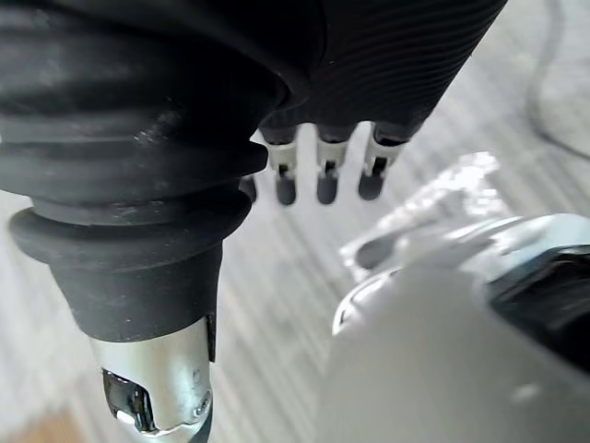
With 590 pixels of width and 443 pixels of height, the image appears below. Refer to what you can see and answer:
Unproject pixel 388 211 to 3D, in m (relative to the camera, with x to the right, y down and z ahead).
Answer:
(0.202, -0.043, 0.562)

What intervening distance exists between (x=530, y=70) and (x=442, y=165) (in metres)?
0.225

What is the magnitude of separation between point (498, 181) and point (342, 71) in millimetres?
581

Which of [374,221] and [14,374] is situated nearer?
[374,221]

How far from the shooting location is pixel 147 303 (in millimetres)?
70

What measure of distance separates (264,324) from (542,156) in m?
0.637

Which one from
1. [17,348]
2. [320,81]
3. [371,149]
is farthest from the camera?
[17,348]

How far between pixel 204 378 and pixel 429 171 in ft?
1.864

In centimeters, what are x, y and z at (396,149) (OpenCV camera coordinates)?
(6.1, -4.7, 15.6)

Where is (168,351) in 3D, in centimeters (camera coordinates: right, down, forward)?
(-3.4, 3.3, 7.9)

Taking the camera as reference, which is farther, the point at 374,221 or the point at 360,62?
the point at 374,221

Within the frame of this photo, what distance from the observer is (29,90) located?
0.042m

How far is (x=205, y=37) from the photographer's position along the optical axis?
0.145ft

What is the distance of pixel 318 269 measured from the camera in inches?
23.61

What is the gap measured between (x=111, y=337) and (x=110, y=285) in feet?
0.063

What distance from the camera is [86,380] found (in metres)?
0.827

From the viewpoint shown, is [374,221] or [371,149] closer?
[371,149]

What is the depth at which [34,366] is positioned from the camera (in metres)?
0.897

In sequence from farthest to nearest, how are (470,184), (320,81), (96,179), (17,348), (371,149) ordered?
(17,348) → (470,184) → (371,149) → (320,81) → (96,179)

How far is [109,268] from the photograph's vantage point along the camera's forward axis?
60 millimetres

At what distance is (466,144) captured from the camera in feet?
1.734

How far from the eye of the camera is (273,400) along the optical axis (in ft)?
2.133

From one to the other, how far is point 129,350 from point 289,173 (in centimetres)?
11.8
